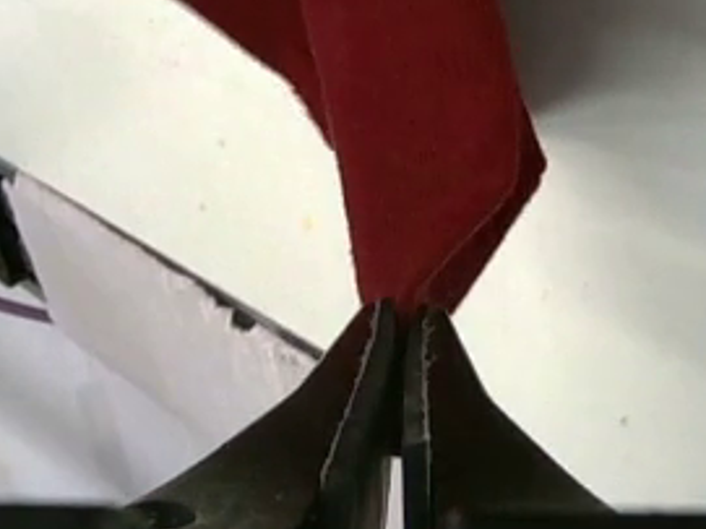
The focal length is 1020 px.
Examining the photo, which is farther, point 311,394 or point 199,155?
point 199,155

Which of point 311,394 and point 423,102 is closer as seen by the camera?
point 311,394

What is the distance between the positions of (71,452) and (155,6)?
405mm

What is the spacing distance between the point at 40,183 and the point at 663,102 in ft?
1.08

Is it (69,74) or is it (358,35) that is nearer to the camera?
(358,35)

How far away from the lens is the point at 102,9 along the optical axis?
1.132 ft

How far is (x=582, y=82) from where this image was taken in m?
0.21

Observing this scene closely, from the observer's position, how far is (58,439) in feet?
2.18

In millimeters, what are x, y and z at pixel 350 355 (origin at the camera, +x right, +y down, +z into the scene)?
(0, 10, 117)

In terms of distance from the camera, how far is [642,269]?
227mm

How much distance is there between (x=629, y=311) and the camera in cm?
23.7

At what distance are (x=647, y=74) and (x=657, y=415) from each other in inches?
3.57

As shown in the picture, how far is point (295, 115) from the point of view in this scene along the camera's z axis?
11.59 inches

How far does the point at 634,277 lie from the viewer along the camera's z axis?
9.06 inches

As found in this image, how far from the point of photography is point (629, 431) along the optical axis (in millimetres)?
258

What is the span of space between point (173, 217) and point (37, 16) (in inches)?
3.53

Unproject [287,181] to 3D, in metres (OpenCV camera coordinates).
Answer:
(-0.019, -0.026, 0.315)

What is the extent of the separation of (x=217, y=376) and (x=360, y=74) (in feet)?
0.83

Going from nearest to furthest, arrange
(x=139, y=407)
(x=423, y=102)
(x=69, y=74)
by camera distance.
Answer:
(x=423, y=102), (x=69, y=74), (x=139, y=407)

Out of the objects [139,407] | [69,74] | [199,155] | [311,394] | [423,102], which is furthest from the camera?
[139,407]

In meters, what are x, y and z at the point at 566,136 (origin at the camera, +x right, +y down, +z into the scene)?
(0.048, -0.029, 0.224)

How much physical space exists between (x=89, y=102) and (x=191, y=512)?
13.09 inches

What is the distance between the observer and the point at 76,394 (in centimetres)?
58.5
